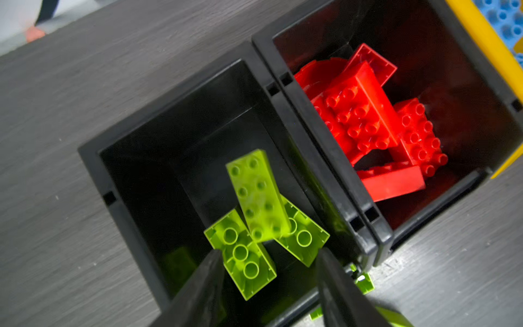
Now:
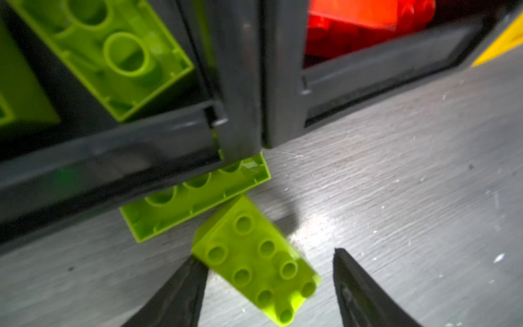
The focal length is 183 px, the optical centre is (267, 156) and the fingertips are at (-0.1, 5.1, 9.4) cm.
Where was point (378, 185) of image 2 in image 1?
[449, 256]
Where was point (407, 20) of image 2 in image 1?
[431, 172]
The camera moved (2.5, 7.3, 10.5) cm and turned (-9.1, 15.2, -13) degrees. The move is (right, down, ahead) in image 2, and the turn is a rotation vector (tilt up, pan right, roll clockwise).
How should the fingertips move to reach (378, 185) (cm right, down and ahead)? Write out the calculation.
Match in image 1: (449, 256)
Lens distortion: small, but non-square pixels can throw off triangulation
Depth by eye: about 12.9 cm
Right of the camera = (x - centre x) * depth / focal length = (378 - 267) * 12.9 / 183 = 7.8 cm
Down from the camera = (y - centre y) * depth / focal length = (185 - 156) * 12.9 / 183 = 2.0 cm
Offset = (right, down, depth) - fingertips = (7.8, 2.0, 12.9) - (-0.1, 5.1, 9.4) = (7.9, -3.1, 3.5) cm
If I closed now, would that point be between the fingertips? no
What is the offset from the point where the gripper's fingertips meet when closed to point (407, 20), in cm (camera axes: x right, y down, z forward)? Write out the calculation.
Match in image 1: (431, 172)
Lens distortion: small
With the camera's turn undone = (431, 172) rotated by (9.1, -15.2, 13) degrees = (355, 168)
Disparity in y = 168 - 20 = 148 px
Pixels from centre = 168 - 156 = 12 px
Depth = (focal length * move down - pixels from centre * move ahead) / disparity = (183 * 7.3 - 12 * 10.5) / 148 = (1335.9 - 126) / 148 = 1209.9 / 148 = 8.2 cm
Right of the camera: about 6.3 cm
Down from the camera: about -5.7 cm
Offset = (right, down, depth) - fingertips = (6.3, -5.7, 8.2) - (-0.1, 5.1, 9.4) = (6.4, -10.8, -1.2) cm
If I closed now, would that point be between the fingertips? no
